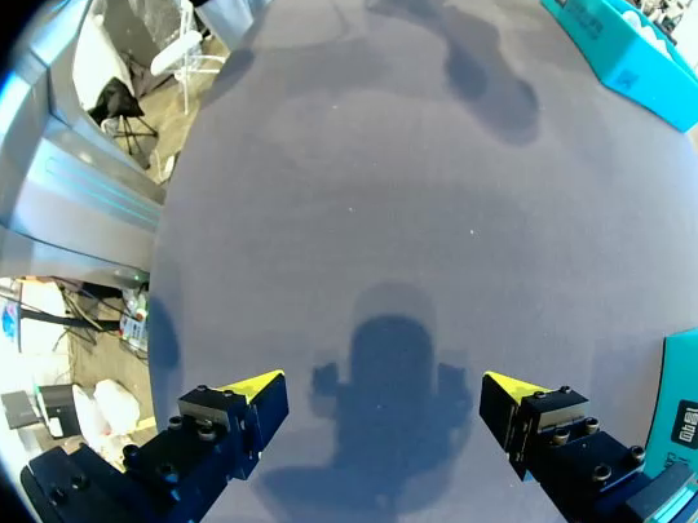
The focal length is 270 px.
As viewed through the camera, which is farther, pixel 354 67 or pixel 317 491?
pixel 354 67

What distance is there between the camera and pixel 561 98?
23.0 centimetres

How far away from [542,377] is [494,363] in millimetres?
54

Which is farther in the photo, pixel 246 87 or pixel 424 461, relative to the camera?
pixel 246 87

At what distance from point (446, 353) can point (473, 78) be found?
0.319 meters

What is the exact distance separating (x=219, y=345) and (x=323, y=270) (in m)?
0.131

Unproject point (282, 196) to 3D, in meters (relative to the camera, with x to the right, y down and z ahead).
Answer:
(-0.067, -0.064, 0.259)

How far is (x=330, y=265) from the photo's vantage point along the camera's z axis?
235 millimetres

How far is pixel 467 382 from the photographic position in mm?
195

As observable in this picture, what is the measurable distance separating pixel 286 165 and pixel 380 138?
100 mm

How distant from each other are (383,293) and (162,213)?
297mm

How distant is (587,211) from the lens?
0.657 ft

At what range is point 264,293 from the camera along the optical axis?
0.241m

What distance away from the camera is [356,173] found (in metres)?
0.250

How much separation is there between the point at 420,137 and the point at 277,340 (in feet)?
0.779

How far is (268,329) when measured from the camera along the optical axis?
0.768 ft

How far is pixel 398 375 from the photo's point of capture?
8.14 inches

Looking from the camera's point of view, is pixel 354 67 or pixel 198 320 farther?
pixel 354 67

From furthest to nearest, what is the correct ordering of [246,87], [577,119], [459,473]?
[246,87], [577,119], [459,473]

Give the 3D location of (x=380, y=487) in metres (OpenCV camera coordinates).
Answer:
(0.021, 0.208, 0.186)

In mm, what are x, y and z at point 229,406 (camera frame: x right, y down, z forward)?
(-37, 41, 66)

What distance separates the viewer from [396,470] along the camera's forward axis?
188 millimetres

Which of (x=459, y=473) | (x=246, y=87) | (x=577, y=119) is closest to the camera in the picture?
(x=459, y=473)
